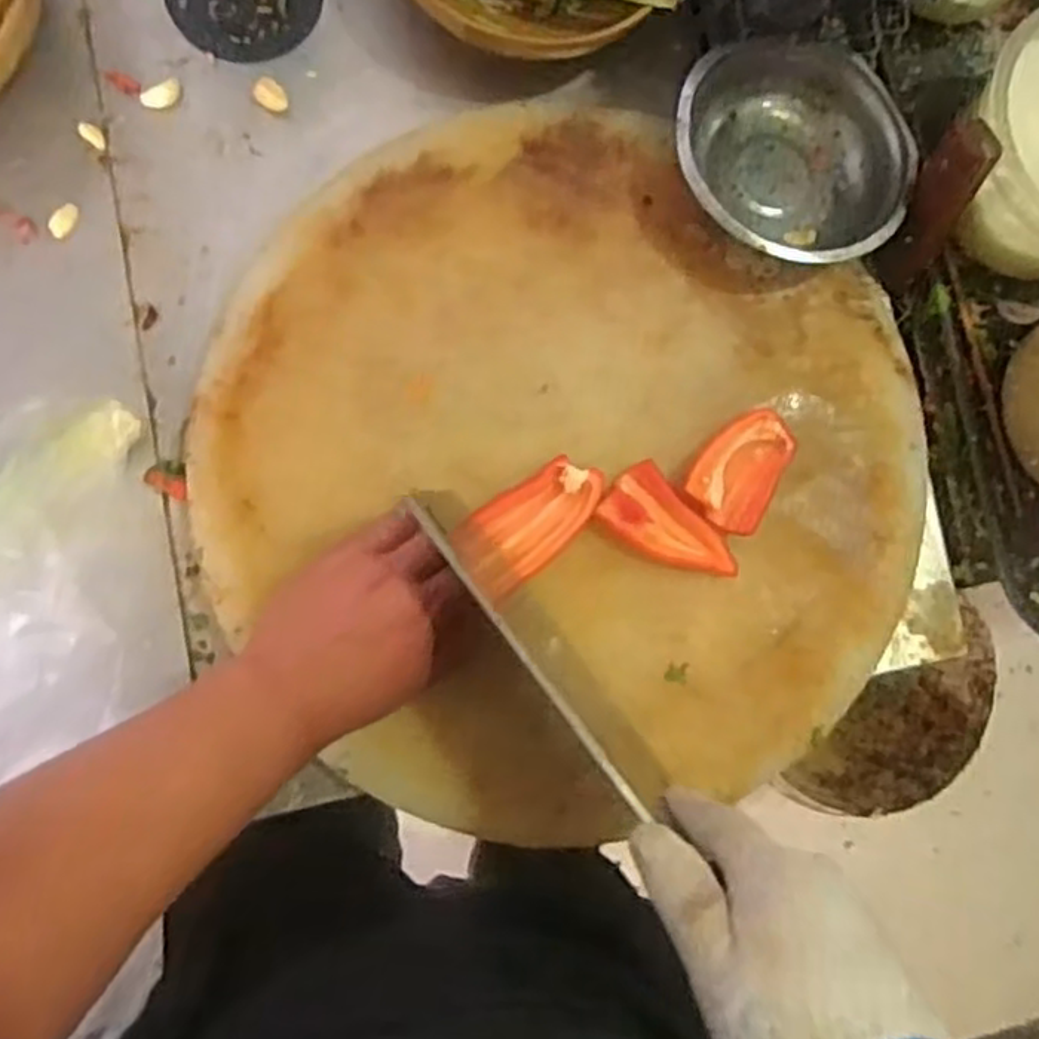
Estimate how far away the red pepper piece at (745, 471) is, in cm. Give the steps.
Endpoints: (769, 407), (710, 525)
Physical size ≈ 7.7 cm
Size in pixels = √((769 - 710)² + (525 - 407)²) = 132 px
Focal length ≈ 960 px
Distance from the camera = focal length · physical size / size in pixels = 960 · 7.7 / 132 = 56.0 cm
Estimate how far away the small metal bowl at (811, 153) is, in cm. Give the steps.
Endpoints: (674, 151), (917, 151)
Physical size ≈ 14.3 cm
Size in pixels = 917 - 674 = 243 px
Distance from the camera = focal length · physical size / size in pixels = 960 · 14.3 / 243 = 56.5 cm
